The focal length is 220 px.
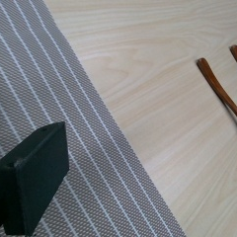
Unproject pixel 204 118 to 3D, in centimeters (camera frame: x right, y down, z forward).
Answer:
(10.6, 0.1, 25.5)

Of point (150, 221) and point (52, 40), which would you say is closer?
point (150, 221)

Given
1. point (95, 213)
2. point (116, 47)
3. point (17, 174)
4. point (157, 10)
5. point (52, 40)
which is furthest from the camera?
point (157, 10)

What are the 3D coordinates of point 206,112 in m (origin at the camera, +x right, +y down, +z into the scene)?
(0.112, -0.008, 0.262)

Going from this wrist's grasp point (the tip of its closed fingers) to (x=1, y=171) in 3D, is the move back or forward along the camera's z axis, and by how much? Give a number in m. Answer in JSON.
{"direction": "back", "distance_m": 0.050}

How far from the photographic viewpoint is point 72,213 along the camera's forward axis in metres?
0.154

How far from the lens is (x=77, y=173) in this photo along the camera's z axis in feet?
0.545

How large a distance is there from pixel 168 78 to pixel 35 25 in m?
0.149

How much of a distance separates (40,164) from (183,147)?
0.176 meters

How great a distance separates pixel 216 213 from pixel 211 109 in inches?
4.91

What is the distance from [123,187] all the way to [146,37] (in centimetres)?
18.0

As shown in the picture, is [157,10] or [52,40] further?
[157,10]

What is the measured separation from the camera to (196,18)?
33.6 cm

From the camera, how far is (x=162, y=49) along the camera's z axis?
267 millimetres

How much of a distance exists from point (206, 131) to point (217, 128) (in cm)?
2.3

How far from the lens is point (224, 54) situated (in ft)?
1.101

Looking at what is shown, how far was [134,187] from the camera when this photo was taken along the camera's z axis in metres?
0.182

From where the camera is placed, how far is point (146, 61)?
0.245m

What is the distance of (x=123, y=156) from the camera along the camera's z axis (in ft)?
0.618

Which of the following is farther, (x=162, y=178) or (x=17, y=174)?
(x=162, y=178)

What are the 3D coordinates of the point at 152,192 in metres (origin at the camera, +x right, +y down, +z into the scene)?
(0.030, 0.066, 0.188)

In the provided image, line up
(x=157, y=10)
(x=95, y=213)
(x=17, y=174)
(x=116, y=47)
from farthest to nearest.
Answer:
1. (x=157, y=10)
2. (x=116, y=47)
3. (x=95, y=213)
4. (x=17, y=174)

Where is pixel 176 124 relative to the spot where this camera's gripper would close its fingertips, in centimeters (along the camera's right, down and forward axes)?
(4.4, -0.1, 11.8)

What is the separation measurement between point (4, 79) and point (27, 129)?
0.042 m

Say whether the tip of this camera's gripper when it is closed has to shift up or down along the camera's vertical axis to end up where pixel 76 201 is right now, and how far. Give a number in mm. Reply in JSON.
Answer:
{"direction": "down", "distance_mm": 53}

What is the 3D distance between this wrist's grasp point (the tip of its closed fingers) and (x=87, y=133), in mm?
82

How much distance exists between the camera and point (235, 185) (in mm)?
239
